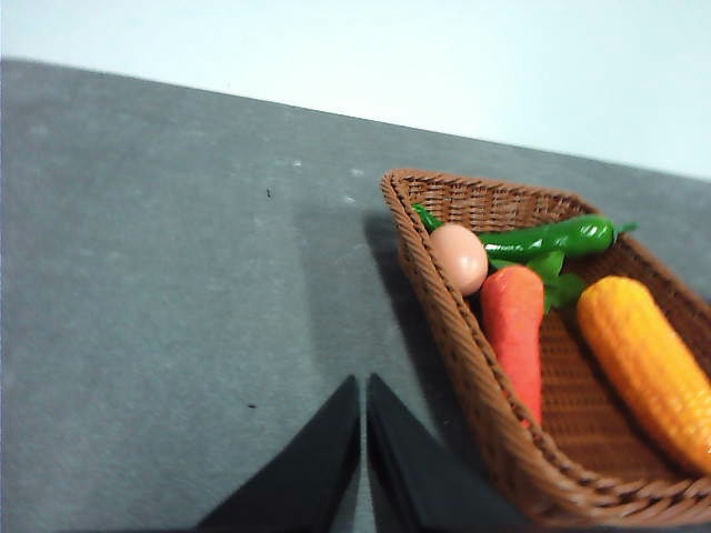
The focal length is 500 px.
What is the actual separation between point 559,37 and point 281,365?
62.7 centimetres

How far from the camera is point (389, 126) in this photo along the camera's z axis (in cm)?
72.8

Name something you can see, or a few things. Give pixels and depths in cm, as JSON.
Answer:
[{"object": "green pepper", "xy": [550, 238], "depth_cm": 40.4}, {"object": "basket", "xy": [467, 401], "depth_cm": 26.3}, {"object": "corn", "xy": [650, 368], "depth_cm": 29.0}, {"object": "carrot", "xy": [513, 334], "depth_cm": 30.0}, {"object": "pale egg", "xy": [458, 259], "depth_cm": 35.0}]

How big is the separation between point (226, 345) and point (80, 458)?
0.094m

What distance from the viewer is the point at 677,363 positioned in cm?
28.7

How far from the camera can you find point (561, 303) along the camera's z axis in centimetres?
38.2

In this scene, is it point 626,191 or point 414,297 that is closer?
point 414,297

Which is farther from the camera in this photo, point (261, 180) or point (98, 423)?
point (261, 180)

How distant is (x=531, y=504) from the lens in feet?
0.719

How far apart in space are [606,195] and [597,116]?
16.4 centimetres

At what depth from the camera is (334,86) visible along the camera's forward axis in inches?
27.28

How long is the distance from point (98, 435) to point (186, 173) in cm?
28.9

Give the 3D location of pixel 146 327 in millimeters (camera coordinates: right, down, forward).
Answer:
(-126, 35, 294)

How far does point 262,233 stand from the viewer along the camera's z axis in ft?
1.338

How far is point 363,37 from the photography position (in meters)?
0.659

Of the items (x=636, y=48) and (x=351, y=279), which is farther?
(x=636, y=48)

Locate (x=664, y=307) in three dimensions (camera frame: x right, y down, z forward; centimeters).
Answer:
(20.9, 2.8, 35.3)

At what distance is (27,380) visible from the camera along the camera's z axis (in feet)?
0.810
